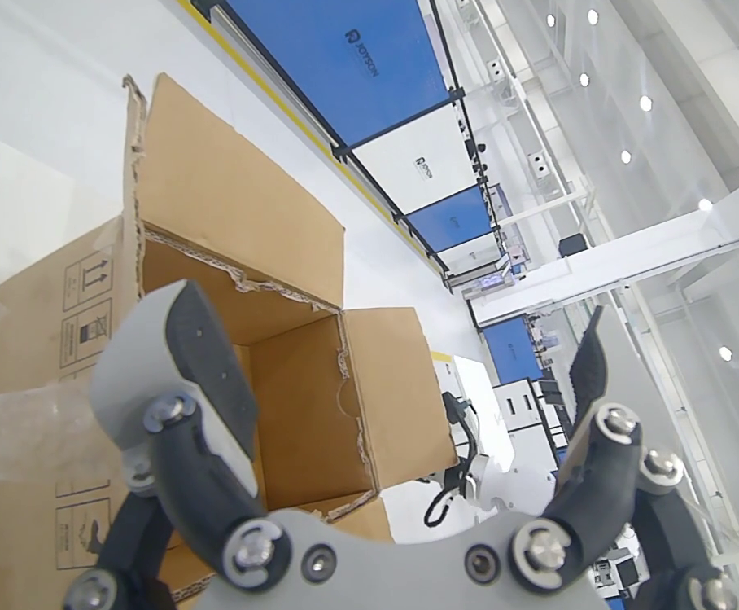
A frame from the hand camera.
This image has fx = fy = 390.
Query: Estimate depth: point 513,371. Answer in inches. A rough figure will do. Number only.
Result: 237
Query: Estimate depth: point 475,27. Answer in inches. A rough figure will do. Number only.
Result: 244
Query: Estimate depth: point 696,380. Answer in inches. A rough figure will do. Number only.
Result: 213
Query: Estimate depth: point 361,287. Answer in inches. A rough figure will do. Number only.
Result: 113
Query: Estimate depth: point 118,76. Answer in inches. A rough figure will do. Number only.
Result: 52
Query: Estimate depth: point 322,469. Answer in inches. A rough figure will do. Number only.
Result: 19
